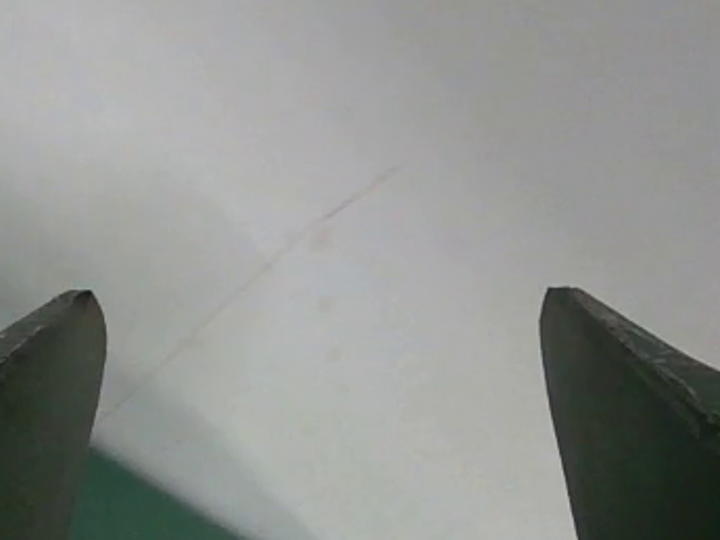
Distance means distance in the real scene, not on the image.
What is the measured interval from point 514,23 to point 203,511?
0.170 metres

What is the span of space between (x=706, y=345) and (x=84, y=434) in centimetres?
17.2

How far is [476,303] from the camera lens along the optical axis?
242mm

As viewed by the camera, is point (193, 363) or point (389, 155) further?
point (193, 363)

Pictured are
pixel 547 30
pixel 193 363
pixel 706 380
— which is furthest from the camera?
pixel 193 363

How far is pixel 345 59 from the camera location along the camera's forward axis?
0.213m

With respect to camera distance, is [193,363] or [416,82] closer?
[416,82]

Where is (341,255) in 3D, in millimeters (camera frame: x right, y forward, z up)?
(-5, 237, 4)

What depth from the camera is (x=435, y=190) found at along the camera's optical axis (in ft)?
0.747

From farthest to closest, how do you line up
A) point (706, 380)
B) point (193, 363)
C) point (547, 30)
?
point (193, 363)
point (547, 30)
point (706, 380)

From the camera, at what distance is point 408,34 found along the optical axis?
0.209 meters

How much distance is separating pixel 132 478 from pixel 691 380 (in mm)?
203

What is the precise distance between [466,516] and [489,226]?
3.73 inches

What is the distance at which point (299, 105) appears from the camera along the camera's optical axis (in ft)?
0.716

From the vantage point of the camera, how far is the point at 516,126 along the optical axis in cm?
21.9

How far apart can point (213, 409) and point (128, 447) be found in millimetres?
30

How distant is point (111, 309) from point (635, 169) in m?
0.143

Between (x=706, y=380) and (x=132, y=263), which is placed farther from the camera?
(x=132, y=263)

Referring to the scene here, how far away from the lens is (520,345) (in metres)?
0.248

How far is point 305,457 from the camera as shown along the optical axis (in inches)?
10.50

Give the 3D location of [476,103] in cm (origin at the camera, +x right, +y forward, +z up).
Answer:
(2.8, 21.7, 4.1)

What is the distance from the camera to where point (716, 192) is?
8.91 inches

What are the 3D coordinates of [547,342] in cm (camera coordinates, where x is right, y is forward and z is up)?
(3.1, 15.0, -1.2)
